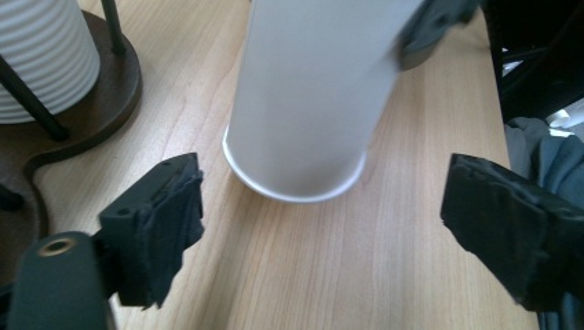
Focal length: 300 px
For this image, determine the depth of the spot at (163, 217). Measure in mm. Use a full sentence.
Looking through the camera, the spot at (163, 217) is about 66 mm away.
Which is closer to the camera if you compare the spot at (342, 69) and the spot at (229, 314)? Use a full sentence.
Between the spot at (342, 69) and the spot at (229, 314), the lens is nearest to the spot at (342, 69).
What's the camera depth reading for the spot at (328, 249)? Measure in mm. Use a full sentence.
The z-distance from the camera to the spot at (328, 249) is 173 mm.
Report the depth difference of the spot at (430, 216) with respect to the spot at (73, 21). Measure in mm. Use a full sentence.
The depth of the spot at (430, 216) minus the depth of the spot at (73, 21) comes out to 61 mm.
